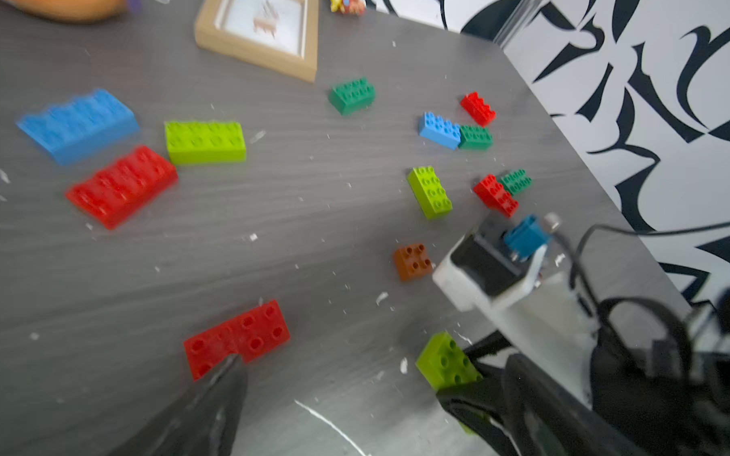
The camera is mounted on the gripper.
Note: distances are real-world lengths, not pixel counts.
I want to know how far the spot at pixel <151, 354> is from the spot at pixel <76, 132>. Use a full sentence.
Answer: The 3D distance between the spot at pixel <151, 354> and the spot at pixel <76, 132> comes to 17.7 centimeters.
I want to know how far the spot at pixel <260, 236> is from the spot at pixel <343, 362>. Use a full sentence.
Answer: The 3D distance between the spot at pixel <260, 236> and the spot at pixel <343, 362> comes to 12.9 centimeters.
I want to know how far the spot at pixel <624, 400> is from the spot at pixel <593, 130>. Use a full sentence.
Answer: The 3D distance between the spot at pixel <624, 400> and the spot at pixel <593, 130> comes to 72.4 centimeters.
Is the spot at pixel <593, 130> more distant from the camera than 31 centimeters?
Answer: yes
